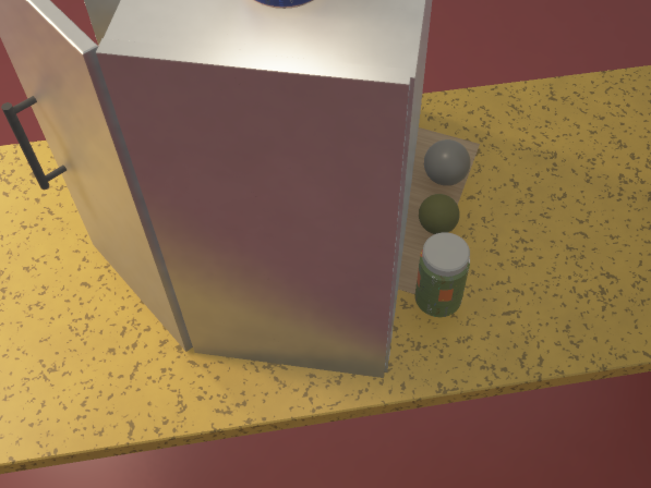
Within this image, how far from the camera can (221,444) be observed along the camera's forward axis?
6.314 feet

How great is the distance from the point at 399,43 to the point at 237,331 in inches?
18.51

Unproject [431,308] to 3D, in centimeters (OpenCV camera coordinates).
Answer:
(13.6, 8.3, 106.4)

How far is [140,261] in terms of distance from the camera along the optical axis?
952 millimetres

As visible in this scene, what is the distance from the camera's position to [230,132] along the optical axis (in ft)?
2.269

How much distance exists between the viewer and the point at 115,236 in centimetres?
98.6

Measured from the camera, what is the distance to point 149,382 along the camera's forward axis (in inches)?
41.00

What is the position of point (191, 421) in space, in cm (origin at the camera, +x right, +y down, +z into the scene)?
(-16.2, 21.5, 101.2)

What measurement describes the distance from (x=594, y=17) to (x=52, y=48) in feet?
7.806

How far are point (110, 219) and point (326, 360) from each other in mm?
308

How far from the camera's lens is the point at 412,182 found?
1.210 meters

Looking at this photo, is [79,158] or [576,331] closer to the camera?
[79,158]

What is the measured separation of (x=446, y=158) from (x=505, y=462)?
3.237 ft

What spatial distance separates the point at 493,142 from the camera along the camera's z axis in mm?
1251

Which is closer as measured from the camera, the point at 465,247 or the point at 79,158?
the point at 79,158

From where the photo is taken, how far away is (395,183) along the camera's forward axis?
0.713m

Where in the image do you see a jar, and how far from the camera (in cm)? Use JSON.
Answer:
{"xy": [442, 275], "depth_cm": 99.7}

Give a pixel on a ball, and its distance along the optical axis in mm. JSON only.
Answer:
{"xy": [447, 162], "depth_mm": 1153}
